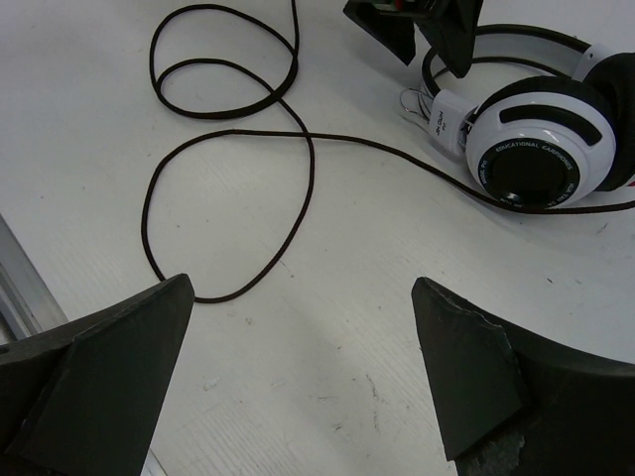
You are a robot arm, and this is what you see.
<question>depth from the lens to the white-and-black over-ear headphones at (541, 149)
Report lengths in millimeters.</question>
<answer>253</answer>
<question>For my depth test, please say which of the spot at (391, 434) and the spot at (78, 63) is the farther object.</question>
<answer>spot at (78, 63)</answer>
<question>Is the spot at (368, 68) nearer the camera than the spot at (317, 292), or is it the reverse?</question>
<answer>spot at (317, 292)</answer>
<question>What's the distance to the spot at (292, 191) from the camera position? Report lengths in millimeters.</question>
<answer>340</answer>
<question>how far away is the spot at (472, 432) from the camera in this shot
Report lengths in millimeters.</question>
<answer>95</answer>
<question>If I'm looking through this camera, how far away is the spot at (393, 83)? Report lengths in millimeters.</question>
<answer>384</answer>
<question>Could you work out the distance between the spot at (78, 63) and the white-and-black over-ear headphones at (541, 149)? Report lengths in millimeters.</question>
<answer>458</answer>
